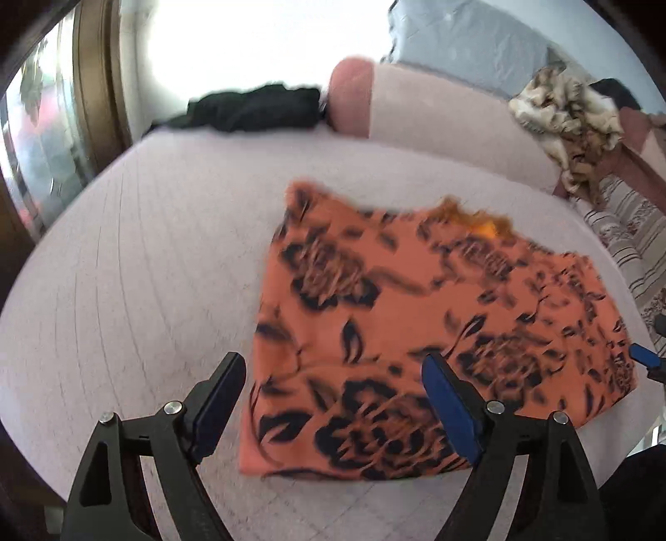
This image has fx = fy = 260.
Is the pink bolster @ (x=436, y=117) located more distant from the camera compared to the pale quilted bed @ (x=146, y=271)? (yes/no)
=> Yes.
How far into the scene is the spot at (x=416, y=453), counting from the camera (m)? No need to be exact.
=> 0.11
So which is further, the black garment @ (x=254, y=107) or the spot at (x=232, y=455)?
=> black garment @ (x=254, y=107)
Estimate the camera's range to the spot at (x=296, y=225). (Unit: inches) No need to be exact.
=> 9
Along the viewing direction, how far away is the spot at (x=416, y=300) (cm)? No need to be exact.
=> 19
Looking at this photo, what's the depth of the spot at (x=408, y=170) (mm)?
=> 422
